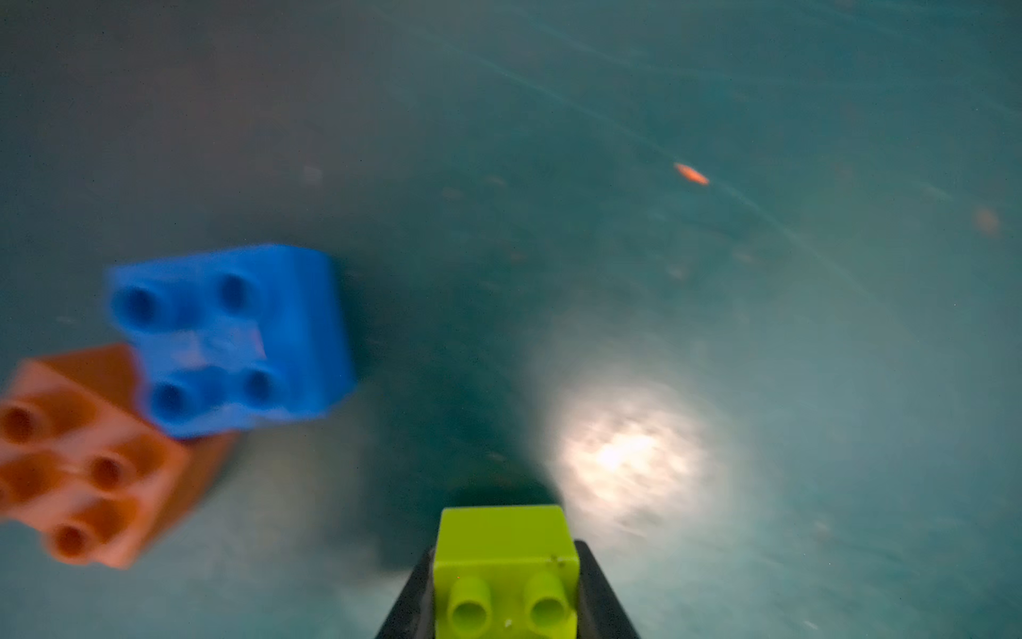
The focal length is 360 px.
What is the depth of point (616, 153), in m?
0.08
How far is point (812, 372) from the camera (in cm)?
9.5
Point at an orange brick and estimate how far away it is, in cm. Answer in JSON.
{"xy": [82, 458], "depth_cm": 6.8}
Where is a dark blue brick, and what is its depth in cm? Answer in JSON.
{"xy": [232, 338], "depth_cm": 6.8}
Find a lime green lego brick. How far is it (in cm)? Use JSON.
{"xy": [507, 565], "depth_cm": 7.3}
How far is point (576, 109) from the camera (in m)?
0.08
